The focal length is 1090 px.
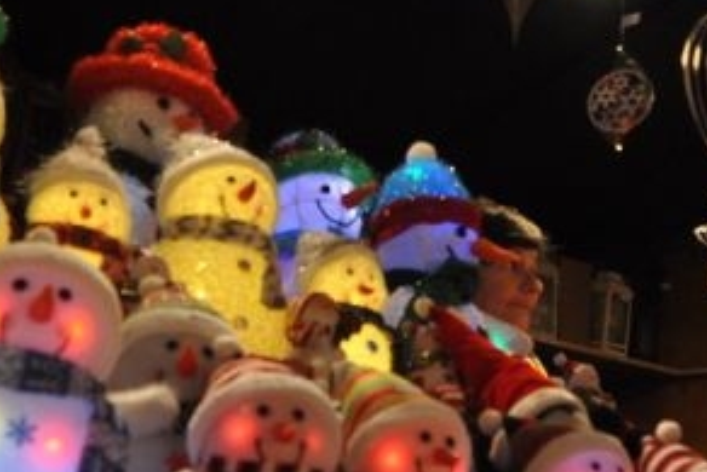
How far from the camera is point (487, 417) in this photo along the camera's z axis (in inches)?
55.6

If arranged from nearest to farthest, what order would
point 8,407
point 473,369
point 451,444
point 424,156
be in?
point 8,407 < point 451,444 < point 473,369 < point 424,156

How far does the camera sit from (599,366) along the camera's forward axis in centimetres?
453

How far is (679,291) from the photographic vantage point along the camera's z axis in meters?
4.87

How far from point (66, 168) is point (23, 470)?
65 cm

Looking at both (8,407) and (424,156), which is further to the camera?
(424,156)

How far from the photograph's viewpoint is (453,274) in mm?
1964

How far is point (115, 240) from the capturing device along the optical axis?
5.14 feet

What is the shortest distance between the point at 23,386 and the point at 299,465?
263mm

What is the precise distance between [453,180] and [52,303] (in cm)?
121

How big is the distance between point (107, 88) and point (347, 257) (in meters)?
0.55

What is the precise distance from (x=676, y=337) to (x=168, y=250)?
3.66 meters

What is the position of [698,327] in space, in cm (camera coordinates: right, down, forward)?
(150, 39, 479)

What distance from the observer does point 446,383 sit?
1600 millimetres

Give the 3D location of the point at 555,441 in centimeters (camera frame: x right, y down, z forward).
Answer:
(24, 24, 134)

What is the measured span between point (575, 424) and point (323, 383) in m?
0.32

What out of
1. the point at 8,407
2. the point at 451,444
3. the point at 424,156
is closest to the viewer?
the point at 8,407

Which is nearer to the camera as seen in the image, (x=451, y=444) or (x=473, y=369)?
(x=451, y=444)

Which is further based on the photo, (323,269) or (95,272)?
(323,269)

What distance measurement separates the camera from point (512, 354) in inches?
67.2

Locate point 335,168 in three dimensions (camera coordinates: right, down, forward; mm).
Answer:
(-35, -134, 2125)

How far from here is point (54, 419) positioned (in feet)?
3.32

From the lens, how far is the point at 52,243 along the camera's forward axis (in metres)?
1.10
